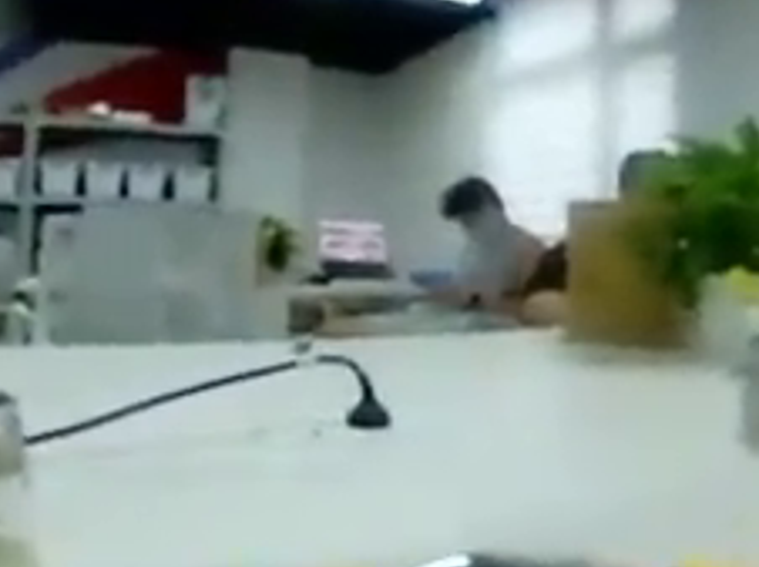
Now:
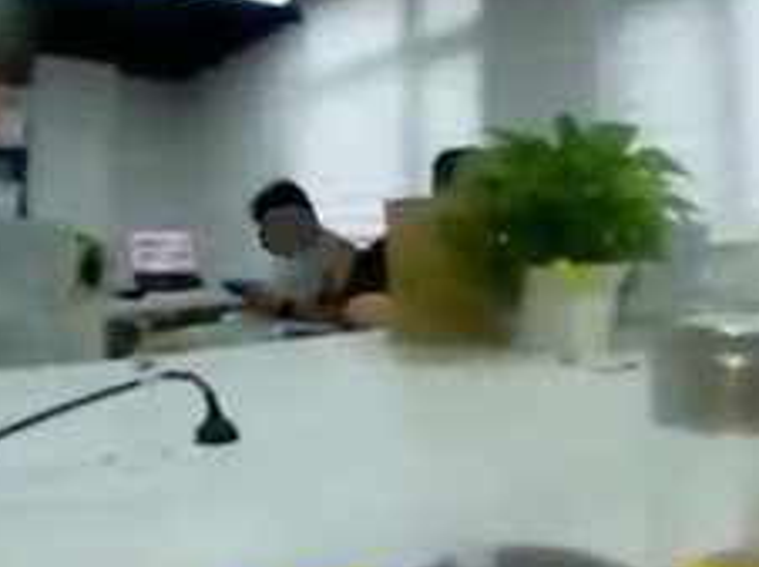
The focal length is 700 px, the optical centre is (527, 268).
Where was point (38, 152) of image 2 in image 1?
[230, 140]
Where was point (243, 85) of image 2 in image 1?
[438, 81]
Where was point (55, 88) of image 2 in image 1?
[249, 79]
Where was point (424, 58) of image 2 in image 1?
[618, 60]
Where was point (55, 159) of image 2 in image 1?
[247, 147]
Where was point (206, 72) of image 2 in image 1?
[402, 67]
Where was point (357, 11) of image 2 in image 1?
[551, 11]
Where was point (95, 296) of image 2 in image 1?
[281, 280]
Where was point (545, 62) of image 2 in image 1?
[738, 66]
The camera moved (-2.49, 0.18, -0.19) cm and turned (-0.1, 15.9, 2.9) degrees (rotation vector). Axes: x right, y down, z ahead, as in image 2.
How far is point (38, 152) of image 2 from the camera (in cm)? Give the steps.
In image 1: (230, 140)
Lens distortion: too large to triangulate
Estimated depth ≈ 407.6 cm
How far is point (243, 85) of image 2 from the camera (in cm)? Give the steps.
In image 1: (438, 81)
Lens distortion: too large to triangulate
Estimated depth ≈ 475.7 cm
